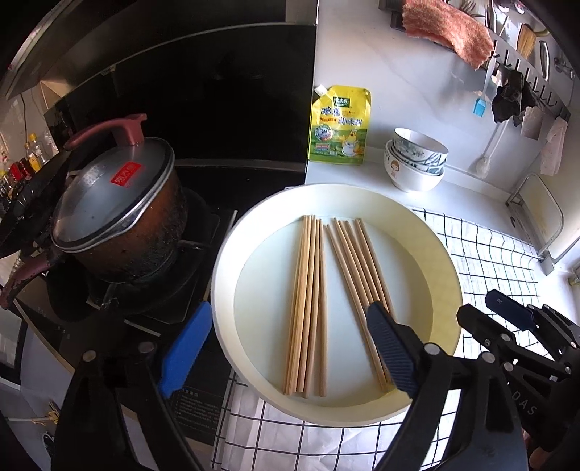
Taking depth into account, pixel (298,82) and pixel (273,101) are 2in apart.
The estimated depth of pixel (273,101) from the camera is 12in.
In camera coordinates, pixel (356,284) has a depth of 10in.
A straight line from pixel (226,276) to pixel (356,284) would be 6in long.
The camera's distance to pixel (241,245) comes out to 10in.
The real-world distance between pixel (371,201) and pixel (241,245) is approximately 7in.
